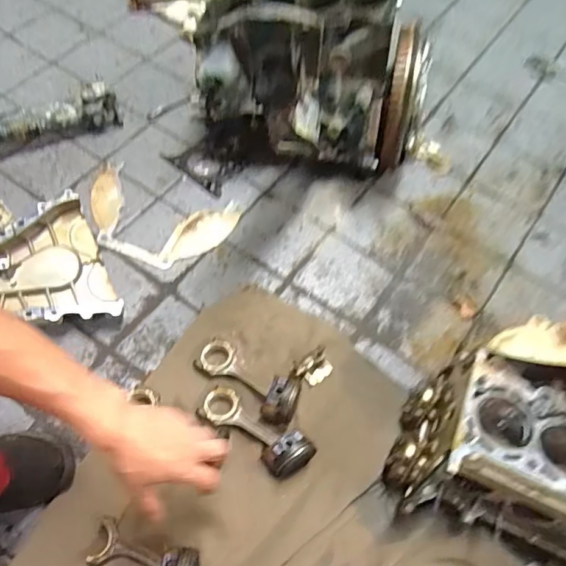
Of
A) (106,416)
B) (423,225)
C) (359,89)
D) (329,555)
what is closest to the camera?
(106,416)

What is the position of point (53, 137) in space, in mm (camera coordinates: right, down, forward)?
(-459, -278, 923)

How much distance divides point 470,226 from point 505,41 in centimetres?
55.5

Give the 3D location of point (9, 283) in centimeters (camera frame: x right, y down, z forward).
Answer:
(-43.8, 0.4, 70.5)

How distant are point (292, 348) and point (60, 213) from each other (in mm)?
449

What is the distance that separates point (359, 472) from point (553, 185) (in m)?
0.730

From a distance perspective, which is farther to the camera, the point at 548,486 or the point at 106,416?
the point at 548,486

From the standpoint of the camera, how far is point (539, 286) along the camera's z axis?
94.9cm

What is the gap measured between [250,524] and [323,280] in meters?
0.437

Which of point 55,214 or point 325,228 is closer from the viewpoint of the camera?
point 55,214

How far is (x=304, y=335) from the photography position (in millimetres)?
791

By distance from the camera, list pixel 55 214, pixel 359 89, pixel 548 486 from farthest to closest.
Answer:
pixel 359 89, pixel 55 214, pixel 548 486

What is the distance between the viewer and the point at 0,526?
54.8 centimetres

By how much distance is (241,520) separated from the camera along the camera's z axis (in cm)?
61.9

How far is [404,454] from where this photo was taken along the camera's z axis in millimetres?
659

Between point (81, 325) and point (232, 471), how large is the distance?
0.338 metres

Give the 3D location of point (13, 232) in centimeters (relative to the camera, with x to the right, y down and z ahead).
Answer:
(-43.6, -7.7, 72.2)

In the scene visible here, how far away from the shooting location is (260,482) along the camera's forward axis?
65.6 cm

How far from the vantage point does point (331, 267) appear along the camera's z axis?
0.897 metres

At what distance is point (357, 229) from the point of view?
0.948m

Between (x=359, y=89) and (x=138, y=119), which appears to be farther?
(x=138, y=119)

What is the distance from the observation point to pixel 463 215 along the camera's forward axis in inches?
39.74

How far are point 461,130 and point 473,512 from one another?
79.9 cm
